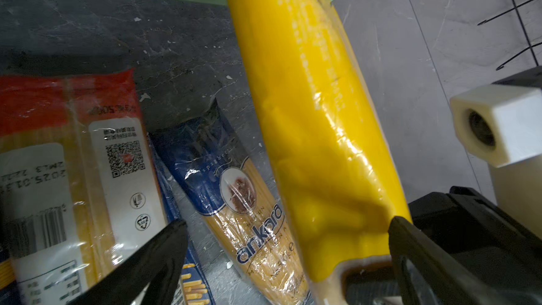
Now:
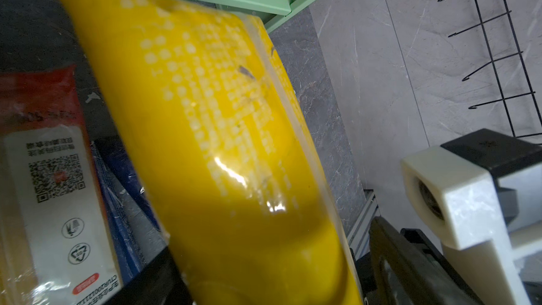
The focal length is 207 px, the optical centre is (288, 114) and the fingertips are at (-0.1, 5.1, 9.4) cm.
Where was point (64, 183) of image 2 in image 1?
[130, 163]
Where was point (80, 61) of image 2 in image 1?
[135, 67]
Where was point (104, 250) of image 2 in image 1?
[160, 221]
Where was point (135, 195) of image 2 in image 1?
[180, 180]
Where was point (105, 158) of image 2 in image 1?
[157, 148]
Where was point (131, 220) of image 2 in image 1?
[178, 203]
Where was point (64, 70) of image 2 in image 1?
[126, 72]
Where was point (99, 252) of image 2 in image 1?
[156, 223]
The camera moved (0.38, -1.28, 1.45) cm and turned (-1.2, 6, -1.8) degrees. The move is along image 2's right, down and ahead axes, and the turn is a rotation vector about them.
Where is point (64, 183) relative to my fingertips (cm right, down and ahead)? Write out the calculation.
Same point in image 1: (130, 163)
Lens distortion: small
Corrected for the turn = (130, 163) rotated by (1.2, -6, 1.8) degrees = (92, 157)
Disparity in x = 92 - 64 = 28 px
Pixels from centre = 92 - 288 = -196 px
Depth = (focal length * move right - pixels from centre * move ahead) / disparity = (207 * 0.38 - (-196) * 1.45) / 28 = (78.66 - (-284.2)) / 28 = 362.86 / 28 = 13.0 cm
Right of the camera ≈ -14.1 cm
Down from the camera ≈ 4.1 cm
From the fingertips = (right, down, depth) - fingertips = (-14.1, 4.1, 13.0) - (-0.1, 5.1, 9.4) = (-14.0, -1.0, 3.6) cm
If I closed now, would that point be between the fingertips? no
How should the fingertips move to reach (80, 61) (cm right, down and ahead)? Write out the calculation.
Same point in image 1: (135, 67)
Lens distortion: small
Corrected for the turn = (135, 67) rotated by (1.2, -6, 1.8) degrees = (99, 52)
Disparity in x = 99 - 80 = 19 px
Pixels from centre = 99 - 288 = -189 px
Depth = (focal length * move right - pixels from centre * move ahead) / disparity = (207 * 0.38 - (-189) * 1.45) / 19 = (78.66 - (-274.05)) / 19 = 352.71 / 19 = 18.6 cm
Right of the camera ≈ -18.8 cm
Down from the camera ≈ -4.4 cm
From the fingertips = (right, down, depth) - fingertips = (-18.8, -4.4, 18.6) - (-0.1, 5.1, 9.4) = (-18.7, -9.5, 9.2) cm
If I closed now, would that point be between the fingertips? no
